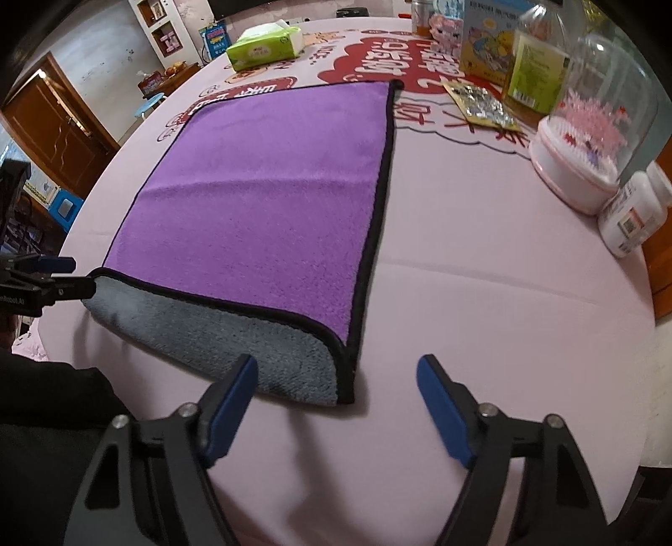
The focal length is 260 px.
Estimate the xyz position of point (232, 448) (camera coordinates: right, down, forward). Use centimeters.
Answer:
(-6.8, 10.3, 13.2)

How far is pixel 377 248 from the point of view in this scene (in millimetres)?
168

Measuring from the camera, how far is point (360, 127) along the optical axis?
0.211 m

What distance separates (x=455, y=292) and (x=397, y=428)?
8.9 centimetres

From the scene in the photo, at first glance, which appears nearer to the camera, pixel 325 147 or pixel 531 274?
pixel 531 274

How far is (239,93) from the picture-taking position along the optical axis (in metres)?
0.299

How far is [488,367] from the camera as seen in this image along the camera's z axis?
13.1 cm

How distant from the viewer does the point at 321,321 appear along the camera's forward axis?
0.493 ft

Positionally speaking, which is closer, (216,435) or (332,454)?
(216,435)

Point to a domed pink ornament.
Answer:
[588, 139]

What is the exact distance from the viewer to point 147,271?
18.6 cm

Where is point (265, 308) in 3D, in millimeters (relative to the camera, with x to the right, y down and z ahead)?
(-44, 12, 153)

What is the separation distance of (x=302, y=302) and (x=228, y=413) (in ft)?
0.292

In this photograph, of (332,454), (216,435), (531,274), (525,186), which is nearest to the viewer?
(216,435)

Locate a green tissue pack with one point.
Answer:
(265, 46)

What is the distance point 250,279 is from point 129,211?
0.222m

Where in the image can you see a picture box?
(487, 38)

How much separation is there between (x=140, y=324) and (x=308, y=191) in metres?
0.172

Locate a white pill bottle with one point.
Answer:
(629, 214)

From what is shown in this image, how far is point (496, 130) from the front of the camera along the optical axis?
20.1cm

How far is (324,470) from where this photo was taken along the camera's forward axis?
0.403 ft

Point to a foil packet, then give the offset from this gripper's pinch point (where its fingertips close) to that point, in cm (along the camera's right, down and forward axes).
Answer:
(483, 105), offset (17.2, -25.5, 8.0)
